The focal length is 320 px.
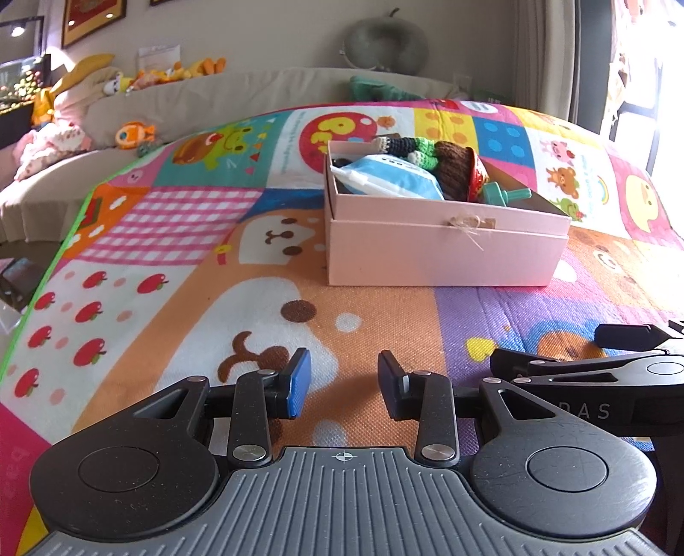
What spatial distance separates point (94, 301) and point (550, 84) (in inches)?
42.88

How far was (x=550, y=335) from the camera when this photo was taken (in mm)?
196

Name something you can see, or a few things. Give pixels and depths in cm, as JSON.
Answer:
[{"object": "play mat", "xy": [180, 265], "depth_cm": 26.3}, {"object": "beige sofa", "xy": [240, 90], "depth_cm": 102.4}, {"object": "pink box", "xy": [440, 252], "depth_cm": 21.5}]

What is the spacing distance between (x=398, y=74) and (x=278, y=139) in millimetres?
849

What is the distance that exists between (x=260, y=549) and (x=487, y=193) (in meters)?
0.279

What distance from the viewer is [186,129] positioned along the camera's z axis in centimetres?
110.8

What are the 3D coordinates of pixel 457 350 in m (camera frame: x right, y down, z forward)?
(0.069, 0.041, 0.183)

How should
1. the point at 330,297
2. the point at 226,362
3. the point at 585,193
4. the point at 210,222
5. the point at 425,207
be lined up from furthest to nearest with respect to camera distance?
1. the point at 585,193
2. the point at 210,222
3. the point at 330,297
4. the point at 425,207
5. the point at 226,362

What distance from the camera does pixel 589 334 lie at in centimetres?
19.7

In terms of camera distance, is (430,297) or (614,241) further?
(614,241)

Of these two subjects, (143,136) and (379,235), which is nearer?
(379,235)

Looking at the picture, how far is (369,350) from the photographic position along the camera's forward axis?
18.1 cm

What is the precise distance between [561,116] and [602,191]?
460 mm

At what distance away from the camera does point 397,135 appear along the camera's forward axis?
16.84 inches

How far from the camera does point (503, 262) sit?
0.225 meters

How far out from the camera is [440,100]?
19.91 inches

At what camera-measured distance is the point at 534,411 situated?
0.073m

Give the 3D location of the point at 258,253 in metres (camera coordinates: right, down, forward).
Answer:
(-0.073, -0.026, 0.269)
